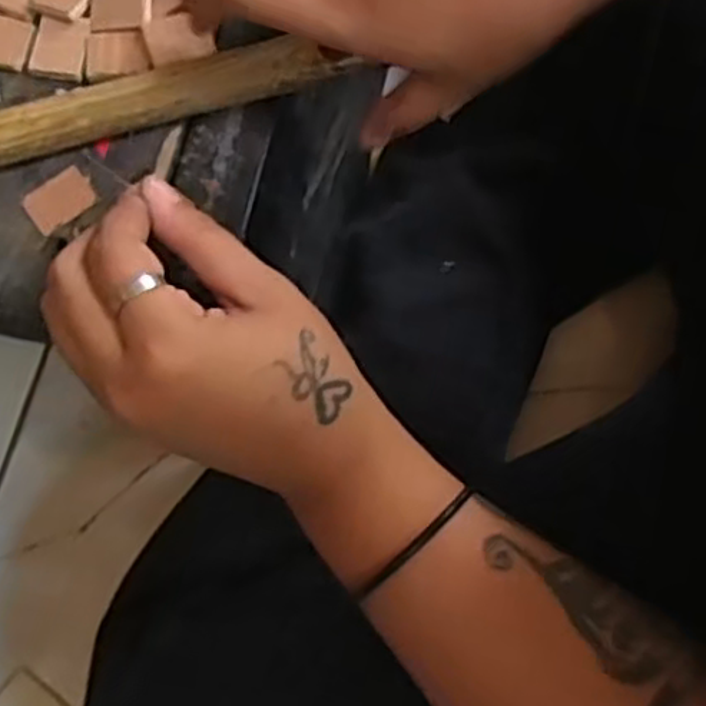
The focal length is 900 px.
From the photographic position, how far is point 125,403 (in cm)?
28.6

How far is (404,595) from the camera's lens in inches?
11.88

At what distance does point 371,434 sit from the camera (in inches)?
12.18

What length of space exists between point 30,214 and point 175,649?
171mm

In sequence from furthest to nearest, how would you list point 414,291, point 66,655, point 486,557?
point 66,655 > point 414,291 > point 486,557

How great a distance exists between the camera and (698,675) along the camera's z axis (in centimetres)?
28.0

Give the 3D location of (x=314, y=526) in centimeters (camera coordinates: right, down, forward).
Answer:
(-1.1, 5.7, 31.8)

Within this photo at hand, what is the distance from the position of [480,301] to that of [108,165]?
19.8 cm

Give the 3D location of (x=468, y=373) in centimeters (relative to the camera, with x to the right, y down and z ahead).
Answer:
(5.9, 0.9, 44.3)

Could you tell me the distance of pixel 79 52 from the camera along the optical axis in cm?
36.2

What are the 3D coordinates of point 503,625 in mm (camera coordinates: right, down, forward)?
(49, 85, 291)

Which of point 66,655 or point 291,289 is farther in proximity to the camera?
point 66,655

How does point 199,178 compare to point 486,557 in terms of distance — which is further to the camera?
point 199,178

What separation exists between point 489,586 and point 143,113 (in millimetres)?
211

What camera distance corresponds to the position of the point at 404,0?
10.98 inches

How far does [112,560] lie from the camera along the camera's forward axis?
53.6 cm

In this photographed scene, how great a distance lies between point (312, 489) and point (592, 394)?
9.93 inches

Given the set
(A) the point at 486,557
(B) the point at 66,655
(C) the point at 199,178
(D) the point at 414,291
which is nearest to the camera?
(A) the point at 486,557

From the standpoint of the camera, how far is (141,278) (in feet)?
0.918

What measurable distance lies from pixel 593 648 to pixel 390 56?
0.658 ft

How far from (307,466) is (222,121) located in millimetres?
140

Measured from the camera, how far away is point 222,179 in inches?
13.73
